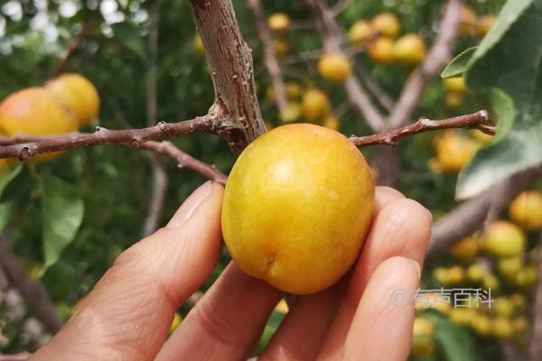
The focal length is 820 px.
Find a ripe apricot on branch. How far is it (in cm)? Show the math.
Position in the image: (298, 207)
Edges: (278, 288), (316, 125)
Apparent size = sqrt((316 - 278)^2 + (288 - 125)^2) = 167 px
True size: about 4.5 cm
Distance from the camera = focal length * true size / apparent size = 820 * 4.5 / 167 = 22.1 cm
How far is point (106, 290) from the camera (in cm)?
23.3
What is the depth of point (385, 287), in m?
0.22
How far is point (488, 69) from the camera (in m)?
0.16
